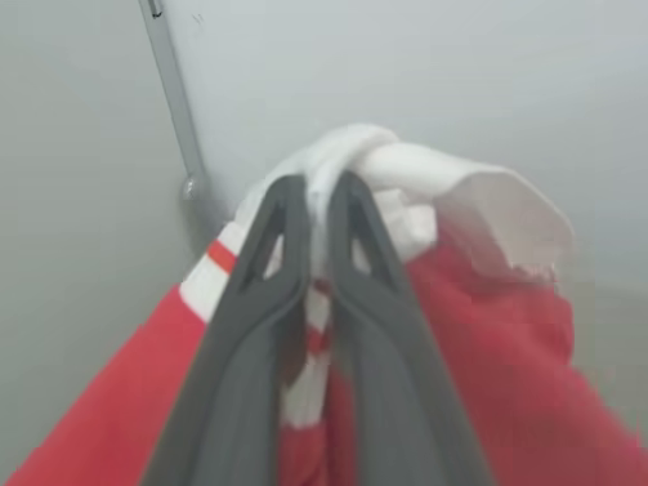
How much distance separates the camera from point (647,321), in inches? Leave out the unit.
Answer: 15.1
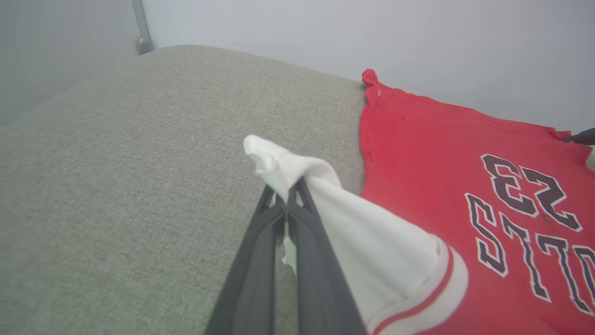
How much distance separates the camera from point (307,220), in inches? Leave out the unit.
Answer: 2.8
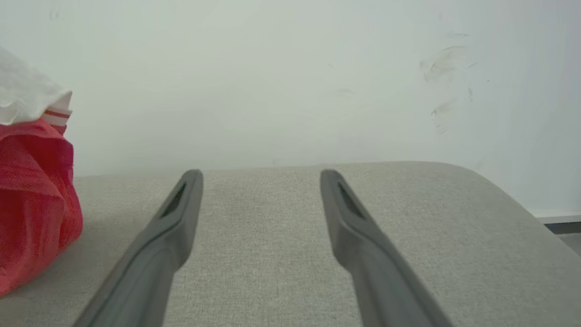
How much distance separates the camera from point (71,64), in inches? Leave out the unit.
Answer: 21.2
